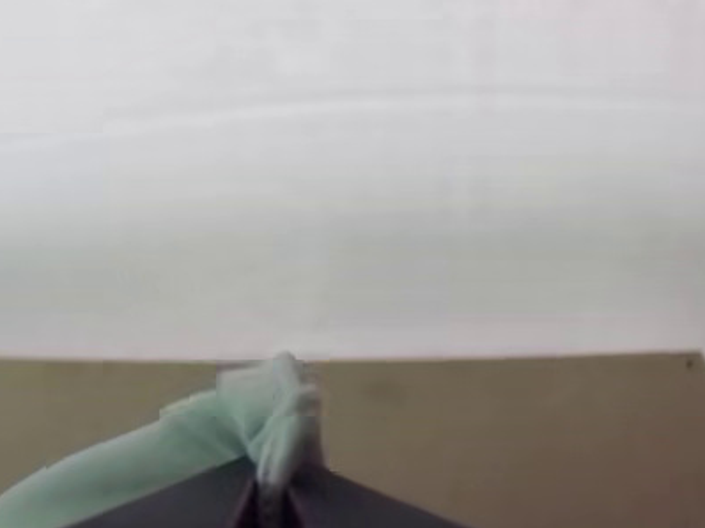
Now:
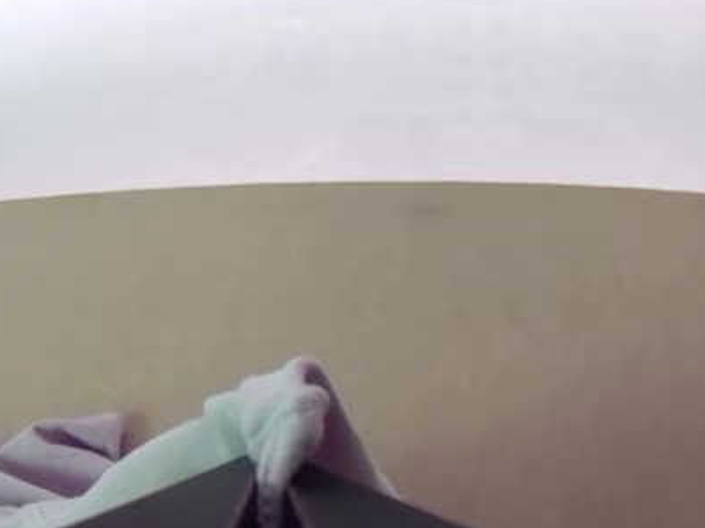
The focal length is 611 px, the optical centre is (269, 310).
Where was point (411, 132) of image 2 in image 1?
[375, 306]
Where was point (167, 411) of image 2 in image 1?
out of view
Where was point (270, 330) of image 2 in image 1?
hidden
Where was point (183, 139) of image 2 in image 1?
[165, 309]
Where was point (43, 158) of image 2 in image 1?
[35, 316]
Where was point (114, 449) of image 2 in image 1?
out of view
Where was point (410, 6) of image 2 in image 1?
[373, 194]
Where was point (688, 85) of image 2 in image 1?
[637, 248]
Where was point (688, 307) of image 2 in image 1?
[624, 469]
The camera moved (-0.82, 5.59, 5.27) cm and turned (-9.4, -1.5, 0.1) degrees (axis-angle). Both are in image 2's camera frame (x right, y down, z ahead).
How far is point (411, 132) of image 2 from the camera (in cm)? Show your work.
In image 1: (375, 306)
Lens distortion: too large to triangulate
Depth by eye ≈ 48.0 cm
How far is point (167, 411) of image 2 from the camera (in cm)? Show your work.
In image 1: out of view, so can't triangulate
Depth by eye ≈ 35.3 cm
